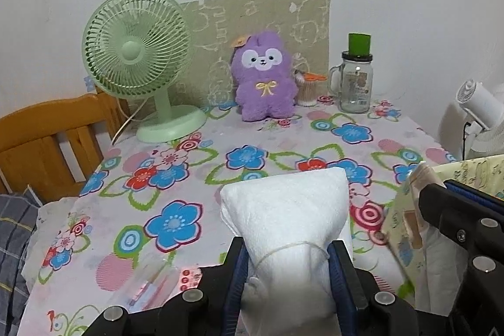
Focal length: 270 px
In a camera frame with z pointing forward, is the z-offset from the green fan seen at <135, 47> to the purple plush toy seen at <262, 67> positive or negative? positive
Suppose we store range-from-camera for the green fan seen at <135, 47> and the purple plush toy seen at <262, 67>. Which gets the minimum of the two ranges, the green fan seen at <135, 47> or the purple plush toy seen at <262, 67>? the green fan
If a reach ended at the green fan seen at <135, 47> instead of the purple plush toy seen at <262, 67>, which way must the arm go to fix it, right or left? right
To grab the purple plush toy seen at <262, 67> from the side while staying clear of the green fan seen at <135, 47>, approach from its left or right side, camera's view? right
